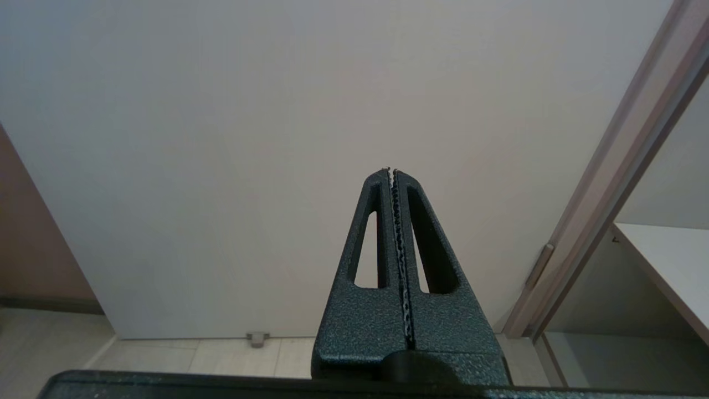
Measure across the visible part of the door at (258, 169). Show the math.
True span ≈ 91.6 cm
Endpoints: (26, 169), (584, 169)
Span in pixels = 584 - 26 = 558 px
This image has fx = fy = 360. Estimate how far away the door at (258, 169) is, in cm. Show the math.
Depth = focal length × true span / span in pixels = 360 × 91.6 / 558 = 59.1 cm
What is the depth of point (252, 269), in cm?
71.8
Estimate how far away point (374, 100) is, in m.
0.514
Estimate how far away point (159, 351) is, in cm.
83.8
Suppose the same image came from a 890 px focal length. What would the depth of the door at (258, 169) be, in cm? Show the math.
Depth = focal length × true span / span in pixels = 890 × 91.6 / 558 = 146.1 cm
